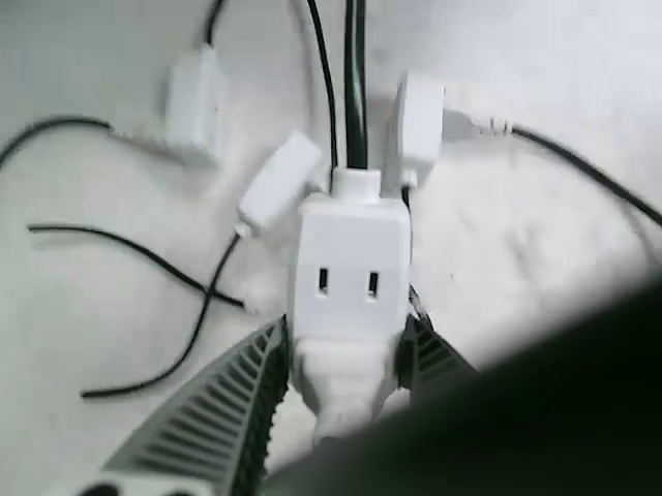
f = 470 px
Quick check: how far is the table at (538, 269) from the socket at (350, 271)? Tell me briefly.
Roughly 14.1 centimeters in a straight line.
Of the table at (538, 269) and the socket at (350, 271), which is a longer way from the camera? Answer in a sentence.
The table is deeper.
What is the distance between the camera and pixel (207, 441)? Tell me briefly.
Around 8.6 centimeters.
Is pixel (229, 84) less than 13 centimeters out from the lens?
No.
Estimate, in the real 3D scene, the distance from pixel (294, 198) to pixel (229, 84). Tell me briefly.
approx 7.2 centimeters
